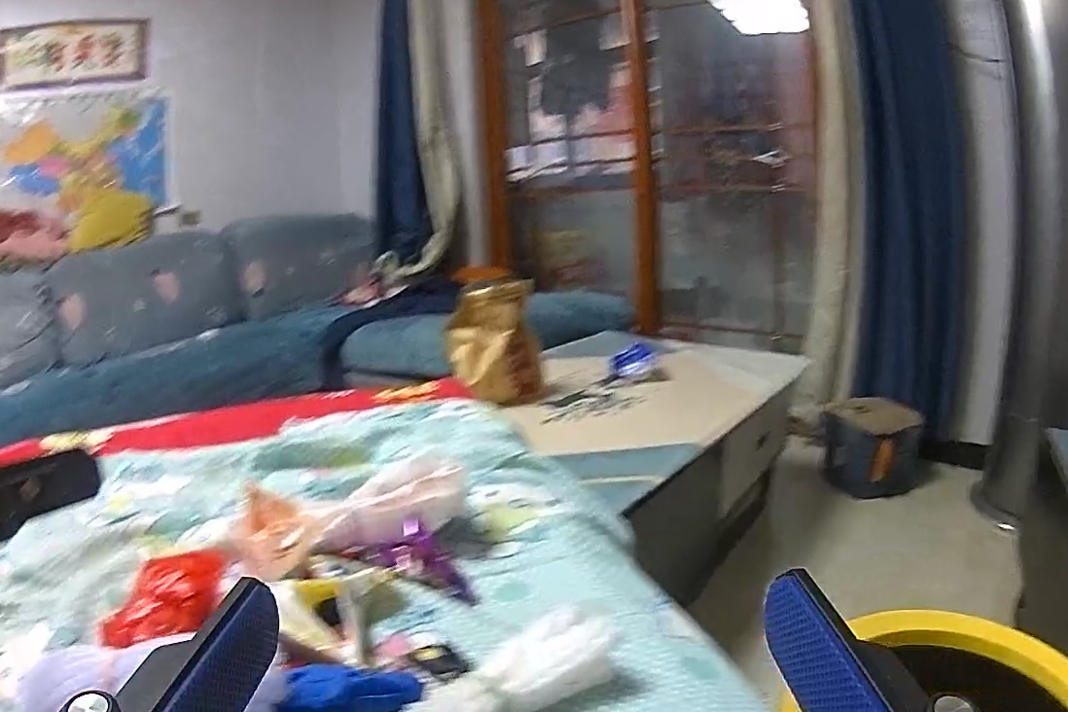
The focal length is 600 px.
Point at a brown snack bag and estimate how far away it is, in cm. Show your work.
Location: (494, 354)
Endpoints: (445, 350), (536, 338)
Size in the image = sqrt((536 - 445)**2 + (350 - 338)**2) = 92 px
True size ~ 19.1 cm
Depth = focal length * true size / size in the image = 600 * 19.1 / 92 = 124.6 cm
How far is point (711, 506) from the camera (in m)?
1.16
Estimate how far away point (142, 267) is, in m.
2.30
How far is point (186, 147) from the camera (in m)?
2.59
